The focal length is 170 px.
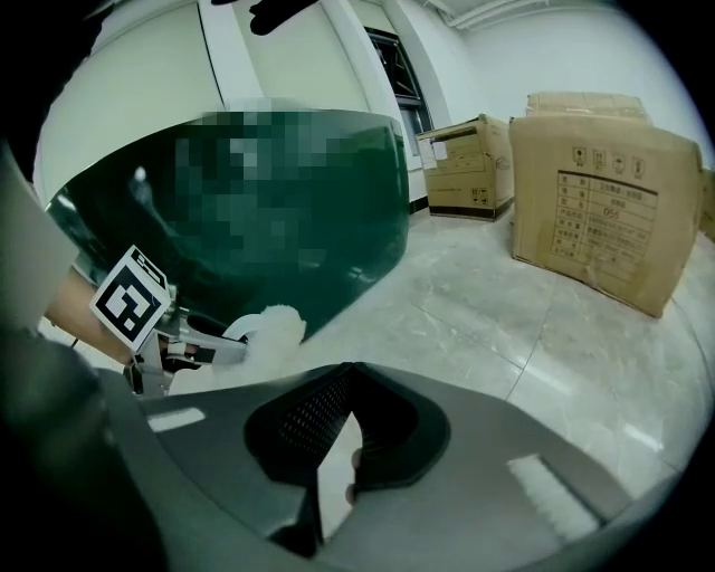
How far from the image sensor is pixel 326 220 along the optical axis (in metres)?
0.379

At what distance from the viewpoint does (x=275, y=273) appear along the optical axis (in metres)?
0.352

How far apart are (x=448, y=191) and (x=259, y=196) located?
1006 mm

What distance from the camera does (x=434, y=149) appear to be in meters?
0.751

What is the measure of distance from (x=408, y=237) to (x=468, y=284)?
1.602ft

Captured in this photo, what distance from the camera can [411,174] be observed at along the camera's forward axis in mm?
1118

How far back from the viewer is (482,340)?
30.3 cm

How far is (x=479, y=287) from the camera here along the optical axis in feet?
1.384

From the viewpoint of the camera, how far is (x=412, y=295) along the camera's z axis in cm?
49.5

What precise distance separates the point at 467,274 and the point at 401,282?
0.219 m

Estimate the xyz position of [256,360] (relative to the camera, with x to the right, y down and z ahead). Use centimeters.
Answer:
(-13.7, 10.8, 20.7)

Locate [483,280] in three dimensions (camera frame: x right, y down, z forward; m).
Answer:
(0.384, -0.007, 0.435)

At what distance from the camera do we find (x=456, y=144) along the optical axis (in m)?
0.633

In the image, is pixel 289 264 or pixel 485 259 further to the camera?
pixel 485 259

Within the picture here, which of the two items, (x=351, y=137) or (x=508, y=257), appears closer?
(x=351, y=137)

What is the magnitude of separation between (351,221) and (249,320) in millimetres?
328

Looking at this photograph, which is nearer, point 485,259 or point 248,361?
point 248,361

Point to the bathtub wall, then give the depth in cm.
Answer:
(364, 223), 45.8 cm
